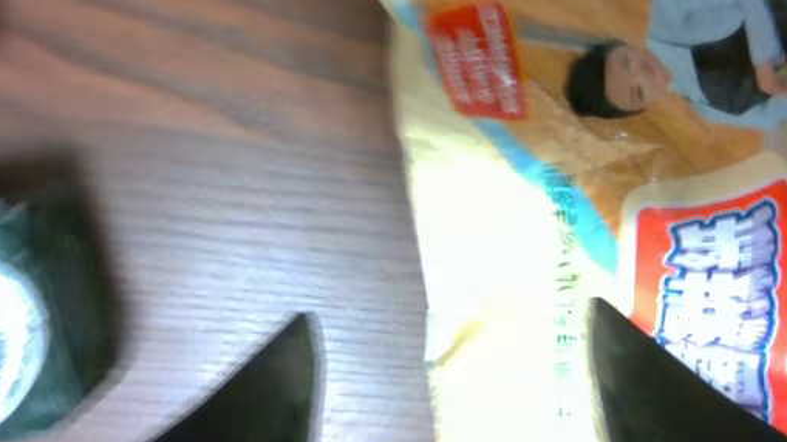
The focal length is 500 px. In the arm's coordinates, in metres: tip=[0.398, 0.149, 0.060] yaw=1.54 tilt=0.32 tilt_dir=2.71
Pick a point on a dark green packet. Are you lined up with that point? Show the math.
Dark green packet: pixel (31, 305)
Going straight down, the gripper lands at: (411, 245)
Gap right in the image ≈ -0.098 m
Gap up in the image ≈ -0.006 m
Image right, in the arm's axes = (cos(yaw), sin(yaw)) = (cos(1.54), sin(1.54)) = (0.031, 1.000)
Image up, in the arm's axes = (-sin(yaw), cos(yaw)) = (-1.000, 0.031)
Move = gap right × image right + gap up × image up = -0.098 × (0.031, 1.000) + (-0.006) × (-1.000, 0.031) = (0.003, -0.098) m
Goal = tip + move = (0.398, 0.149) + (0.003, -0.098) = (0.401, 0.051) m
Distance to move = √(0.003² + (-0.098)²) = 0.098 m
Lined up (within 0.02 m)? 0.098 ≥ 0.02, so no
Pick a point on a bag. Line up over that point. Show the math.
Bag: pixel (602, 45)
Going straight down, the gripper lands at: (411, 245)
Gap right in the image ≈ 0.041 m
Gap up in the image ≈ 0.059 m
Image right, in the arm's axes = (cos(yaw), sin(yaw)) = (cos(1.54), sin(1.54)) = (0.031, 1.000)
Image up, in the arm's axes = (-sin(yaw), cos(yaw)) = (-1.000, 0.031)
Move = gap right × image right + gap up × image up = 0.041 × (0.031, 1.000) + 0.059 × (-1.000, 0.031) = (-0.058, 0.043) m
Goal = tip + move = (0.398, 0.149) + (-0.058, 0.043) = (0.340, 0.192) m
Distance to move = √((-0.058)² + 0.043²) = 0.072 m
Lined up to begin with (within 0.02 m)? 0.072 ≥ 0.02, so no
